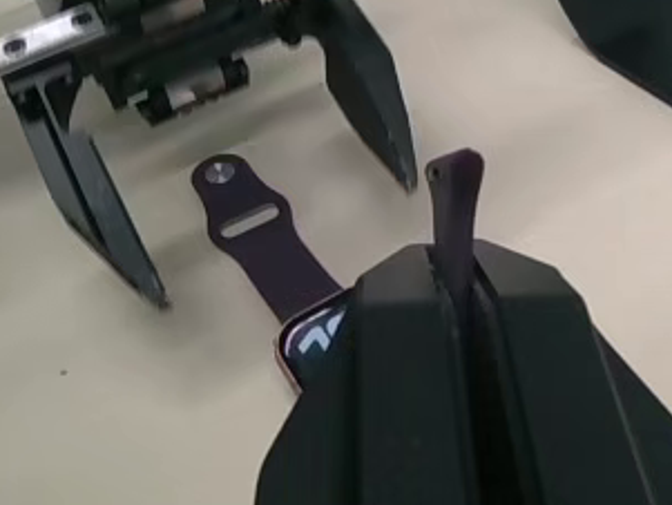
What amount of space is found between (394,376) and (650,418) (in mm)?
21

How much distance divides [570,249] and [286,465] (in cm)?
19.2

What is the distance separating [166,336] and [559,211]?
4.70 inches

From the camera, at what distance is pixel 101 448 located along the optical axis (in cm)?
22.7

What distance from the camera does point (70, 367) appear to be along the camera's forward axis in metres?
0.248

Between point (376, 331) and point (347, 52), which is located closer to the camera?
point (376, 331)

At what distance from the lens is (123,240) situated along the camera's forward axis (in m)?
0.233

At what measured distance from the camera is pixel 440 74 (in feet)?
1.045

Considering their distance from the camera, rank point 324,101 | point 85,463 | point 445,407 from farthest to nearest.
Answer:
1. point 324,101
2. point 85,463
3. point 445,407

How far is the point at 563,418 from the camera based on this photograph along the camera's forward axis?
6.6 centimetres

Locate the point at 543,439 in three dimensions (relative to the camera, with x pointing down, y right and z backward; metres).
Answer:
(0.014, 0.015, -0.065)

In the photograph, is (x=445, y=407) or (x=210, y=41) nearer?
(x=445, y=407)

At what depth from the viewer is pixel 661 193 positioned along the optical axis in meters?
0.258

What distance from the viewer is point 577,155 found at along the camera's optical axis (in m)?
0.275

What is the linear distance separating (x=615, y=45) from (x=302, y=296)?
15.0cm

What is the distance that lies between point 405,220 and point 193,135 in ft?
0.304

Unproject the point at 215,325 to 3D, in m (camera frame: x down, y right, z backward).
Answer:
(0.020, -0.034, -0.250)

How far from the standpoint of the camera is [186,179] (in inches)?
11.76

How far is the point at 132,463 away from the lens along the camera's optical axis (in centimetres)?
22.2

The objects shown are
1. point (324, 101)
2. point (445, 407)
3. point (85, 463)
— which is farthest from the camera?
point (324, 101)

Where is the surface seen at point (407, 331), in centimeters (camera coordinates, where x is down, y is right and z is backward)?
(0.7, 0.6, -7.4)

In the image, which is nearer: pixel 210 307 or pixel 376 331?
pixel 376 331

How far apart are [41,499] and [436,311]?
0.566ft
